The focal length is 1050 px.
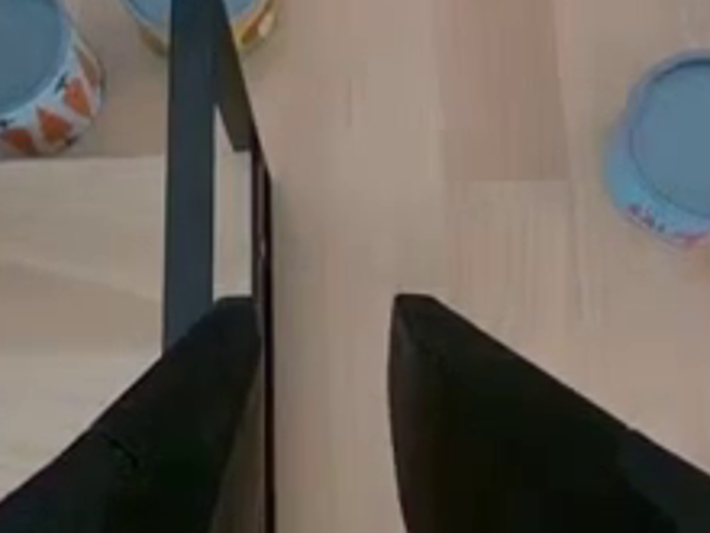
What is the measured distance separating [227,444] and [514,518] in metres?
0.020

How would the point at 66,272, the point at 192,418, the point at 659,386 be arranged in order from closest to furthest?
the point at 192,418
the point at 66,272
the point at 659,386

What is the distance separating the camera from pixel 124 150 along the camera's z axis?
0.418 meters

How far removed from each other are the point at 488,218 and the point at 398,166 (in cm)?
4.0

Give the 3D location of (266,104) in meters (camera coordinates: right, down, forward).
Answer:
(-0.037, -0.066, 0.421)

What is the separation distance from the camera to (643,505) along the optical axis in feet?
0.223

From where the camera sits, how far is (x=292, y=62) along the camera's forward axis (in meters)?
0.424

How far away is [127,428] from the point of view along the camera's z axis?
0.074m

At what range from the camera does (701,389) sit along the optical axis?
397 millimetres

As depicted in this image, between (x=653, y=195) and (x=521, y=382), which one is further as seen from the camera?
(x=653, y=195)

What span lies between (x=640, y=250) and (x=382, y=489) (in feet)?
0.428

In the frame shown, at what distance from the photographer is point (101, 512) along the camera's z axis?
63mm

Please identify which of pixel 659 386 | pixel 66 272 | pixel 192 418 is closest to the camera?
pixel 192 418

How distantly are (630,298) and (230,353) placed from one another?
0.333m

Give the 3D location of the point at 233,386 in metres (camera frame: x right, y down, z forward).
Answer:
(-0.010, 0.009, 0.084)

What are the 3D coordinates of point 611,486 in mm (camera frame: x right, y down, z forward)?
(16, 14, 70)

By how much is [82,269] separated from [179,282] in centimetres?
15.1

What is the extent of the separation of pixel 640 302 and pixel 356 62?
0.464ft

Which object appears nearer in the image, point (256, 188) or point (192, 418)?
point (192, 418)

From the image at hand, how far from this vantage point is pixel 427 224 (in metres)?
0.410

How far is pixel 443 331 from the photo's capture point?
0.098 metres

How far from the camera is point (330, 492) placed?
391 mm
